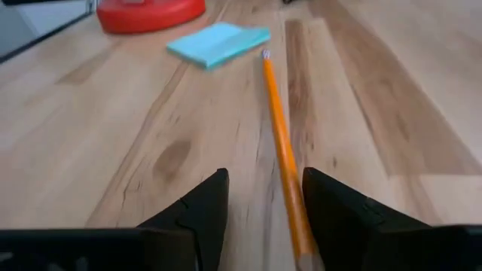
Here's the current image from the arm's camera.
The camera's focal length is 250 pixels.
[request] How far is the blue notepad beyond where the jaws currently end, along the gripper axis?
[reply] The blue notepad: 16.7 cm.
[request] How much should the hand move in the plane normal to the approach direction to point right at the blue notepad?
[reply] Approximately 3.3 cm to the left and 5.8 cm up.
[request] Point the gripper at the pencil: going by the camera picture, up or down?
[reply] Nudge it down.
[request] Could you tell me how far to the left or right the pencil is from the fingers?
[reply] Best guess: 1.2 cm to the right.
